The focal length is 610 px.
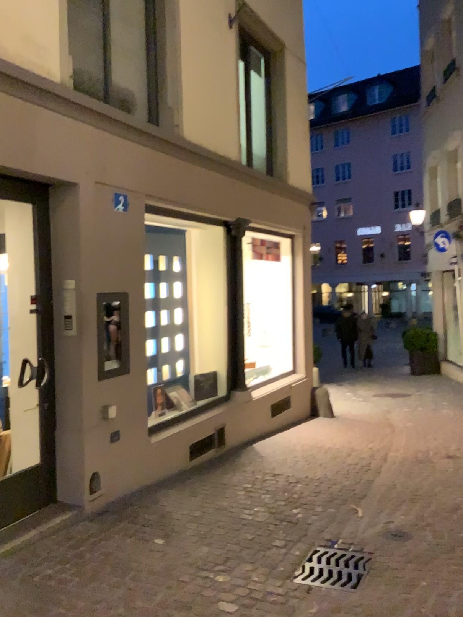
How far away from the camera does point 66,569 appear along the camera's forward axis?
11.4 ft

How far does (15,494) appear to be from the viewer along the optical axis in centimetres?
409

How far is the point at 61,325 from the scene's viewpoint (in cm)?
436

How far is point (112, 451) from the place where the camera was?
187 inches

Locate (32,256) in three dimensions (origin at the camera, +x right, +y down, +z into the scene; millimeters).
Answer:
(-1521, -397, 4610)

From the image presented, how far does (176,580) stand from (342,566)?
96 cm

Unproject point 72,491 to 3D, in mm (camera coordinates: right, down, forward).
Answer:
(-1137, 1311, 4398)

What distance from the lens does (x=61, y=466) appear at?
4433 millimetres

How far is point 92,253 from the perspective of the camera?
4.58 metres

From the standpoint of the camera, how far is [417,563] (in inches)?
142

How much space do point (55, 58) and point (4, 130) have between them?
78 centimetres

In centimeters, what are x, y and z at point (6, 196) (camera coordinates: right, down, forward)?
(-151, -75, 403)

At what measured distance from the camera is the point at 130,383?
4905 millimetres

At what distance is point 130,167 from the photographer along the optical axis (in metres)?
4.83

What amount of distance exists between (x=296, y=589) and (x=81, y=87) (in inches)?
139

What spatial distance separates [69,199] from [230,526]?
8.39 ft
